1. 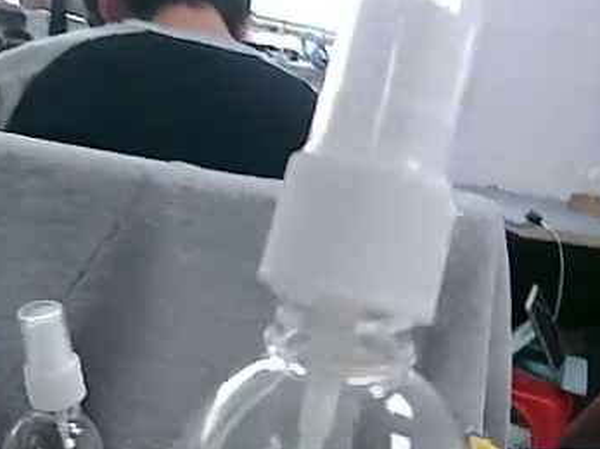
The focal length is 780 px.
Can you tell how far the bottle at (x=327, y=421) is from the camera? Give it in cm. 9.6 cm
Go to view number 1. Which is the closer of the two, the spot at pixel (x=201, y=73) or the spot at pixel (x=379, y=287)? the spot at pixel (x=379, y=287)
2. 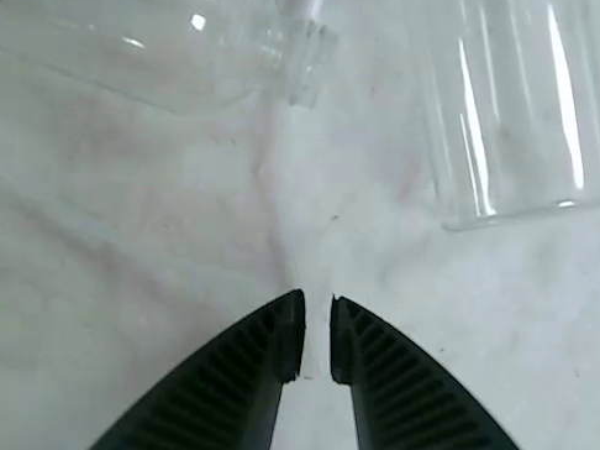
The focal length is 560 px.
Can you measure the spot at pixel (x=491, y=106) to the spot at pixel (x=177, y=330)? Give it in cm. 11.2 cm
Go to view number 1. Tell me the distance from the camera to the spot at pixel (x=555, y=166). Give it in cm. 203.9 cm
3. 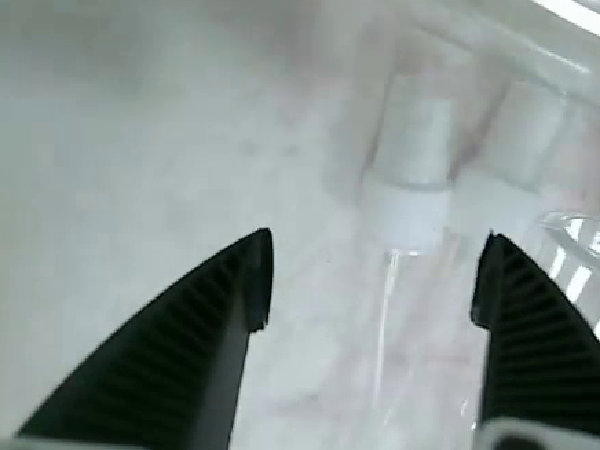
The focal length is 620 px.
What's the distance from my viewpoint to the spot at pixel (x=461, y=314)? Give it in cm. 19.1 cm
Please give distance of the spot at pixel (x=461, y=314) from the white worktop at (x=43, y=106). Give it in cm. 13.1 cm
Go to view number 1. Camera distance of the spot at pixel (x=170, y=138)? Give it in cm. 60.9 cm
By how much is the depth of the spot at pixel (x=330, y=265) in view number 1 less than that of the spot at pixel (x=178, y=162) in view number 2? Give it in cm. 7.1 cm
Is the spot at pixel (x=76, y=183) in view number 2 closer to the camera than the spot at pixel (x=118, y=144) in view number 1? yes
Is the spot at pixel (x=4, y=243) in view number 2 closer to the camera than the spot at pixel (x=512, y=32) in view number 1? yes
